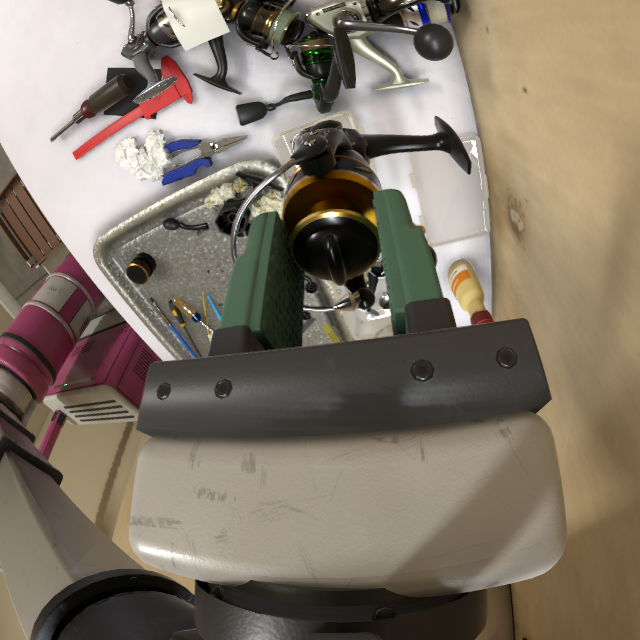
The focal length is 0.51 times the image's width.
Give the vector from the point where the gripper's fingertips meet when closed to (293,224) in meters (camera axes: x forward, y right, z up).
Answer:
(0.007, -0.017, 0.007)

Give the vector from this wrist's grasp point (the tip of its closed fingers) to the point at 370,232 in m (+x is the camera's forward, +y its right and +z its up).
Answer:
(-0.013, 0.012, -0.001)

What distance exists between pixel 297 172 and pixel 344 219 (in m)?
0.039

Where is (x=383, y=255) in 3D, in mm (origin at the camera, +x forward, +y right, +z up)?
(95, 19, 19)

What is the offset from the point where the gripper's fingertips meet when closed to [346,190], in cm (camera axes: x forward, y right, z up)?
(-0.8, 0.4, 1.7)

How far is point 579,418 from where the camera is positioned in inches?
8.14

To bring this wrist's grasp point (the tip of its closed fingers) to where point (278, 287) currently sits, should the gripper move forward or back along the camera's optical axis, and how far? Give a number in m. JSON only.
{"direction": "back", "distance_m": 0.020}

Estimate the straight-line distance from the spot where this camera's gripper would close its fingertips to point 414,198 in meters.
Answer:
0.265

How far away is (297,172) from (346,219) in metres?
0.039

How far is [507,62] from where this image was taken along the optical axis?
16.1 centimetres

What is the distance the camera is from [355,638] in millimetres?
27

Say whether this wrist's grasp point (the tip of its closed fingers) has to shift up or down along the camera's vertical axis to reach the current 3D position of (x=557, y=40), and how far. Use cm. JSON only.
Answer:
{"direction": "up", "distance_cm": 11.9}

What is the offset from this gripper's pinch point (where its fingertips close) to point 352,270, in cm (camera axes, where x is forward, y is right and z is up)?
(-0.4, 0.6, -1.4)

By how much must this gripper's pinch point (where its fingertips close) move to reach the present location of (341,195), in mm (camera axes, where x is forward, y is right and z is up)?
(-6, 2, 15)

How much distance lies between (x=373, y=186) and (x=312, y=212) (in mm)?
26

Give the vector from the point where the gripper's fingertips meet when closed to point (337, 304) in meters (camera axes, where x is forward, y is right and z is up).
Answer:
(0.022, 0.002, -0.026)

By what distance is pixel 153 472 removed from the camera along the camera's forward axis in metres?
0.062

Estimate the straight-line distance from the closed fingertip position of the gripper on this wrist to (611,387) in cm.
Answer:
20.5

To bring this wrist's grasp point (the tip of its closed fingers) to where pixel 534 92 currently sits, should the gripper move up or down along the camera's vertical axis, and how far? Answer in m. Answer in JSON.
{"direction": "up", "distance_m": 0.120}

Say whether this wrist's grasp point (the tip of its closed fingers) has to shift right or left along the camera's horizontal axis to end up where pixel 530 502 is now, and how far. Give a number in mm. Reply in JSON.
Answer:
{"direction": "right", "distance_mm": 30}
